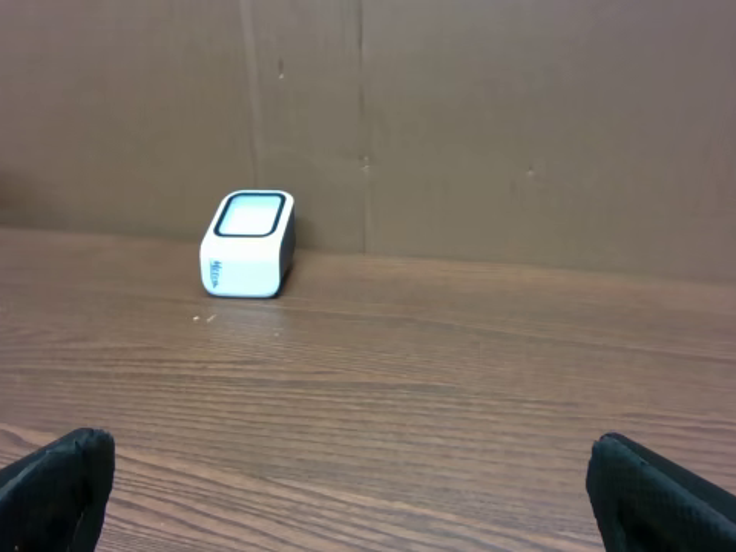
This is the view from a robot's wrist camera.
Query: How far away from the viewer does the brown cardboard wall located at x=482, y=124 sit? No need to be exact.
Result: Close to 558 mm.
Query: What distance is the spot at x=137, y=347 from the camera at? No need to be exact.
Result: Its depth is about 464 mm.
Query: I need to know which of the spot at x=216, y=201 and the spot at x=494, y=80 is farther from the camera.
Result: That would be the spot at x=216, y=201.
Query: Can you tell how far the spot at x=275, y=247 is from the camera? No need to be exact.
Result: It's 528 mm away.
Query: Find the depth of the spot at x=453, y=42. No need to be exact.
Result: 530 mm.
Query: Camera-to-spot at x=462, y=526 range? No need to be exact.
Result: I'd estimate 290 mm.
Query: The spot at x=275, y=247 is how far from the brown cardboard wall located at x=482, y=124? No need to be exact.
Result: It's about 267 mm.
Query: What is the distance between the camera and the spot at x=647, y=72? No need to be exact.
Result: About 498 mm from the camera.
